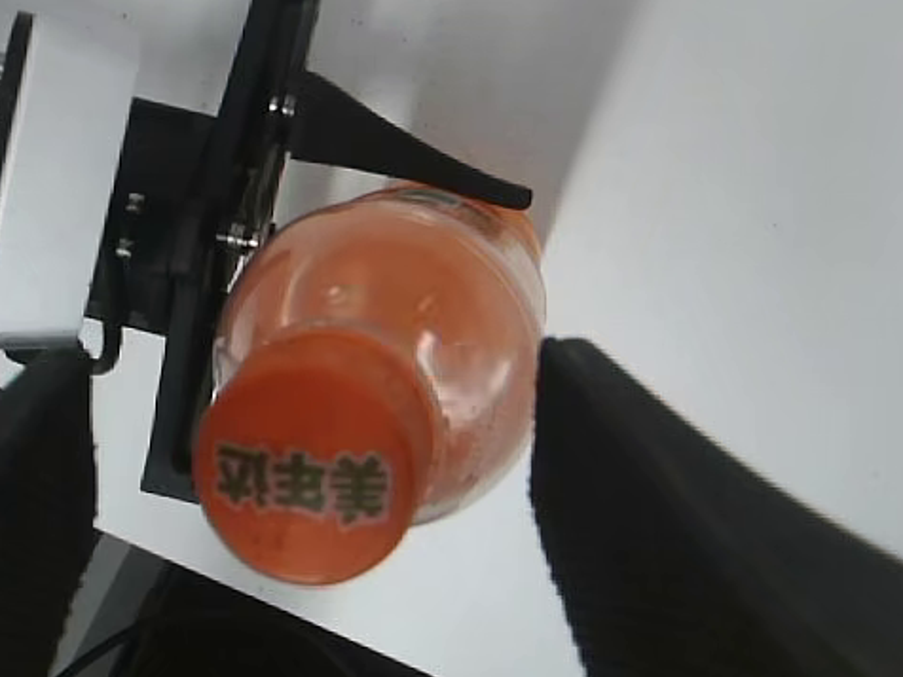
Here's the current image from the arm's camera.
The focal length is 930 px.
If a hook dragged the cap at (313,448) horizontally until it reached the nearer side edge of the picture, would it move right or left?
left
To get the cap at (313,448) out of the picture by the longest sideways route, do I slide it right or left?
right
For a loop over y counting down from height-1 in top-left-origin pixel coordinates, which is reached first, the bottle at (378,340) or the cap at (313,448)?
the cap
